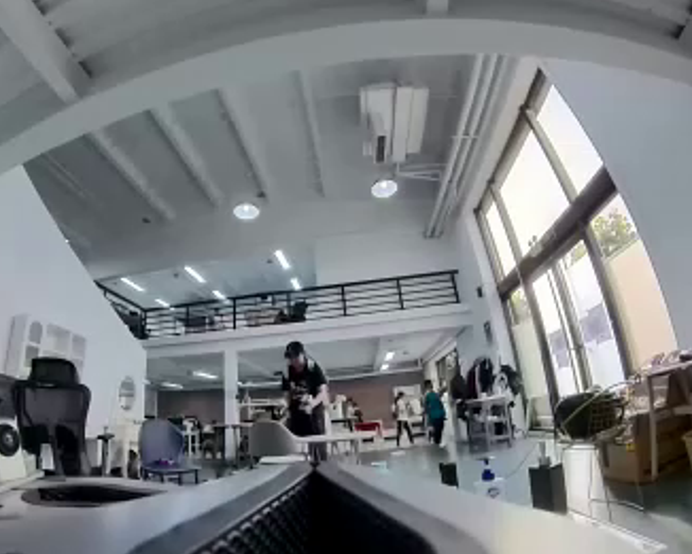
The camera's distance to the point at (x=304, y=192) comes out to seven hundred sixty-two centimetres.
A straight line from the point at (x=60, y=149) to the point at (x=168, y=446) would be six hundred twenty-seven centimetres long.
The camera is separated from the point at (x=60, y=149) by four hundred seventy-nine centimetres.
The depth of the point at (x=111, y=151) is five hundred nineteen centimetres.
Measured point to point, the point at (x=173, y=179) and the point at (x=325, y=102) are three hundred eighty centimetres apart.
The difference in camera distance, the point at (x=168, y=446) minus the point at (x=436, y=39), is eighty-eight centimetres.
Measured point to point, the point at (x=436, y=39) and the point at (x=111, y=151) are six hundred forty centimetres apart.
